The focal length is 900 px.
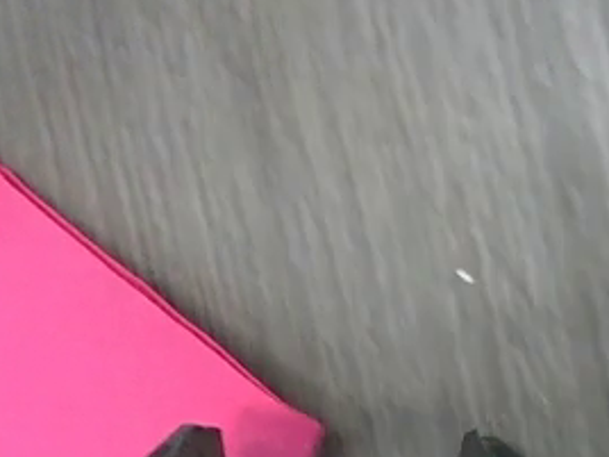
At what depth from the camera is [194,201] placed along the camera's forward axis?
0.183 metres

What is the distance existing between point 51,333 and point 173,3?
0.078 m

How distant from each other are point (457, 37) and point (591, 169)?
0.032 metres

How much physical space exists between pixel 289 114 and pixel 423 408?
0.195 feet

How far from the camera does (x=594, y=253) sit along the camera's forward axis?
137 mm

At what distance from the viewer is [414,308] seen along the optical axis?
0.155 m

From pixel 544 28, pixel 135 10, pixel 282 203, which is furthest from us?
pixel 135 10

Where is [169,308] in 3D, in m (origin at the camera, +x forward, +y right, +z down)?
(0.183, -0.027, 0.016)

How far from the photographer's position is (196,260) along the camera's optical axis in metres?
0.183

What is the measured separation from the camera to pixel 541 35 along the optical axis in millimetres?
143

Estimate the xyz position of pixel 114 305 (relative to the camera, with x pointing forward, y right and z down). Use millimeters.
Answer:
(194, -40, 17)

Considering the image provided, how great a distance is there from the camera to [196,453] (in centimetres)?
13.5

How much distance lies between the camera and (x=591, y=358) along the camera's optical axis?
13.8cm

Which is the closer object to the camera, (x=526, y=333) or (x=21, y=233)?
(x=526, y=333)

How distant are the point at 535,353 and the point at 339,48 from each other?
0.210 feet

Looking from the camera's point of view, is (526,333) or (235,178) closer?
(526,333)

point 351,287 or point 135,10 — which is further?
point 135,10

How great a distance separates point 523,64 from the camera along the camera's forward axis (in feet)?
0.473

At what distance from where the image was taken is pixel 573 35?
0.458 feet

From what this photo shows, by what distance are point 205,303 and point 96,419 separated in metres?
0.041

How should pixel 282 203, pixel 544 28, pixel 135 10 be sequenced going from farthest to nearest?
pixel 135 10 → pixel 282 203 → pixel 544 28

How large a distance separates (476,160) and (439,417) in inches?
1.75

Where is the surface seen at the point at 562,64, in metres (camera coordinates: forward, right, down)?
(0.141, 0.040, -0.025)
